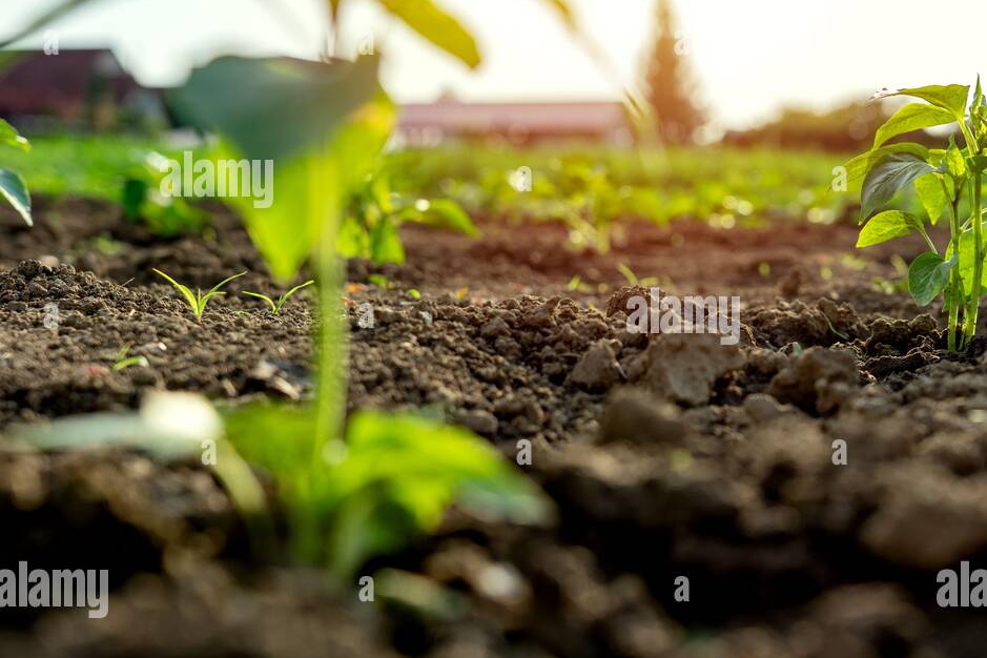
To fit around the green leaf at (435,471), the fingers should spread 1.4 inches.
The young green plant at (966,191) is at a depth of 32.9 inches.
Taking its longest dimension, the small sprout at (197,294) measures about 1.9 inches.
